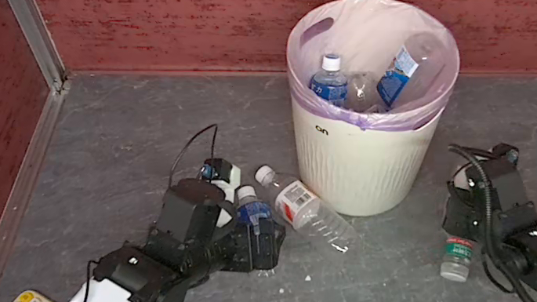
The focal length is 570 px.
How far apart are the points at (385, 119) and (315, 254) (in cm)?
31.1
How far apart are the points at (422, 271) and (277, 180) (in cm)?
29.8
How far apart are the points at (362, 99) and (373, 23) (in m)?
0.14
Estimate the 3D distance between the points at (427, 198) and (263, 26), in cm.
47.5
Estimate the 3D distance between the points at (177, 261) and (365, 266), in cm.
42.5
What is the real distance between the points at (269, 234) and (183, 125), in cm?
48.6
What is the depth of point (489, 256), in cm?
66.7
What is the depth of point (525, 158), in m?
1.10
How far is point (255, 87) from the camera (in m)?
1.22
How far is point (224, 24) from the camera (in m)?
1.17
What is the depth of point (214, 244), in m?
0.70
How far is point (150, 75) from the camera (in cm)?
124.6
